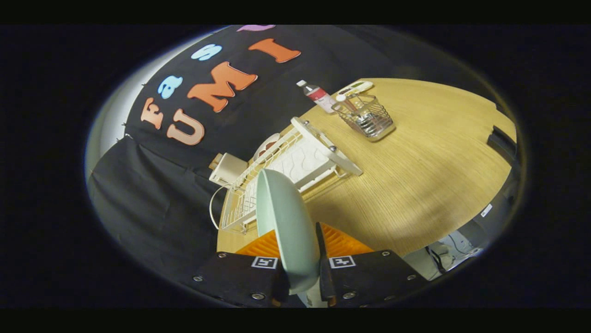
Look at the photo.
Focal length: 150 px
(1) how far away is the pale green plate at pixel [286, 222] from the camera in this shot
Solution: approximately 0.091m
(2) What's the range from the camera to the wooden table at pixel [425, 166]?
Solution: approximately 0.169m
(3) depth of the plastic bottle at pixel [318, 96]
Solution: approximately 0.429m
(4) How far off is the plastic bottle at pixel [318, 96] from the wooden table at pixel [425, 166]?
Solution: approximately 0.396m
(5) whats closer to the camera the point at [278, 75] or the point at [271, 184]
Solution: the point at [271, 184]
